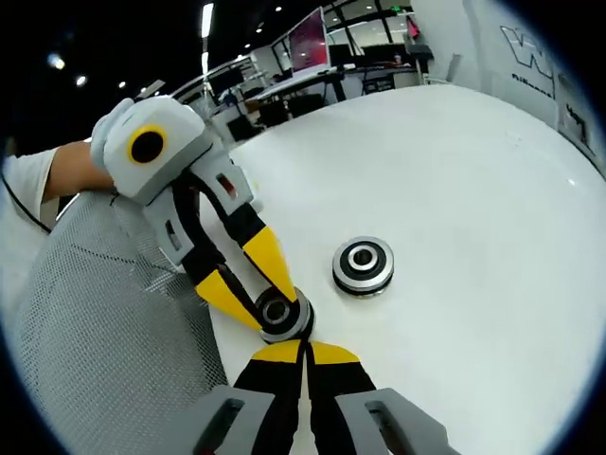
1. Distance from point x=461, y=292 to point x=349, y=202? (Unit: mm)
135 mm.
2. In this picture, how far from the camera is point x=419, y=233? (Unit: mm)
148 mm.
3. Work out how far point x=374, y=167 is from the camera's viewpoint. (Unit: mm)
225 mm.
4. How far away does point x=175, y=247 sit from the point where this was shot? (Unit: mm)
118 mm.
